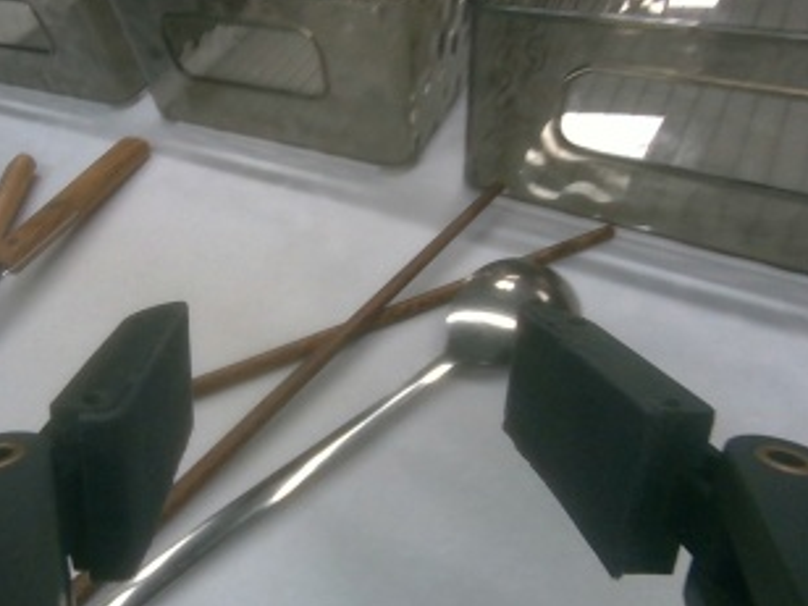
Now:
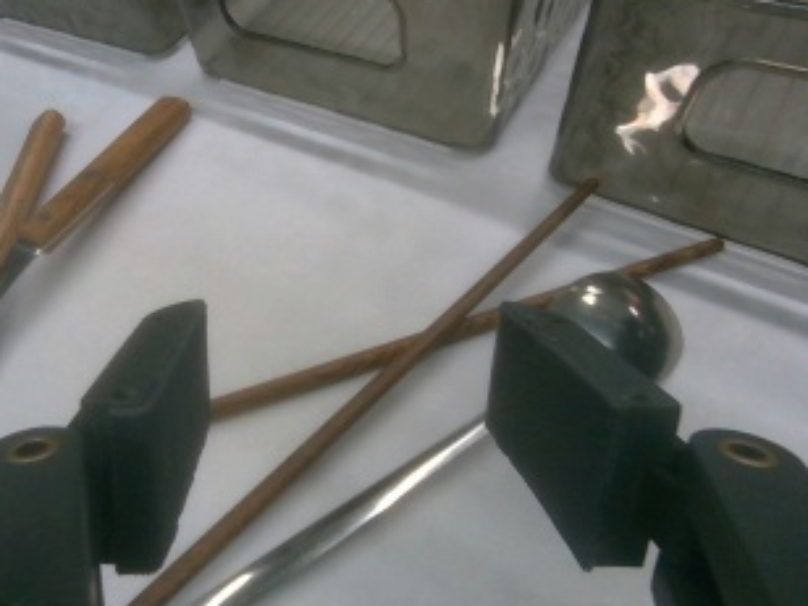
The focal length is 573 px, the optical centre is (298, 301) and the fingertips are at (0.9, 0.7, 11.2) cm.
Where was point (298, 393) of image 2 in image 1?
[239, 381]
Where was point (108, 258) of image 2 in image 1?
[72, 277]
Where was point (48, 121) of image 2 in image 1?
[20, 164]
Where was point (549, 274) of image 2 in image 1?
[462, 265]
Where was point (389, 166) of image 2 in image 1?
[326, 185]
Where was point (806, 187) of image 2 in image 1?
[683, 176]
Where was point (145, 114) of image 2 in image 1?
[108, 152]
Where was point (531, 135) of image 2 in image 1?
[449, 151]
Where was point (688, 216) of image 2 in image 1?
[583, 209]
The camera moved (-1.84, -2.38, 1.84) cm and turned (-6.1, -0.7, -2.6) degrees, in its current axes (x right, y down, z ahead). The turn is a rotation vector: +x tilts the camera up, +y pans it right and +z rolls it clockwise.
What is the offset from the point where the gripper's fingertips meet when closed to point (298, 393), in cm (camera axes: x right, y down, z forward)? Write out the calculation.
In image 1: (239, 381)
Lens distortion: small
Corrected for the turn = (239, 381) rotated by (6.1, 0.7, 2.6) degrees = (244, 317)
Parallax in y = 317 - 393 = -76 px
Pixels from centre = 317 - 301 = 16 px
Depth = (focal length * move down - pixels from centre * move ahead) / parallax = (573 * (-2.38) - 16 * 1.84) / (-76) = (-1363.74 - 29.44) / (-76) = -1393.18 / (-76) = 18.3 cm
Right of the camera = (x - centre x) * depth / focal length = (298 - 298) * 18.3 / 573 = 0.0 cm
Down from the camera = (y - centre y) * depth / focal length = (393 - 301) * 18.3 / 573 = 2.9 cm
From the fingertips = (right, down, depth) - fingertips = (0.0, 2.9, 18.3) - (0.9, 0.7, 11.2) = (-0.9, 2.2, 7.1) cm
Would closing now pinch that exact spot? no
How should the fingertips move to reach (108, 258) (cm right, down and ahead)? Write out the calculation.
In image 1: (72, 277)
Lens distortion: small
Corrected for the turn = (72, 277) rotated by (6.1, 0.7, 2.6) degrees = (80, 205)
Parallax in y = 205 - 258 = -53 px
Pixels from centre = 205 - 301 = -96 px
Depth = (focal length * move down - pixels from centre * move ahead) / parallax = (573 * (-2.38) - (-96) * 1.84) / (-53) = (-1363.74 - (-176.64)) / (-53) = -1187.1 / (-53) = 22.4 cm
Right of the camera = (x - centre x) * depth / focal length = (108 - 298) * 22.4 / 573 = -7.4 cm
Down from the camera = (y - centre y) * depth / focal length = (258 - 301) * 22.4 / 573 = -1.7 cm
From the fingertips = (right, down, depth) - fingertips = (-7.4, -1.7, 22.4) - (0.9, 0.7, 11.2) = (-8.3, -2.4, 11.2) cm
Would closing now pinch that exact spot? no
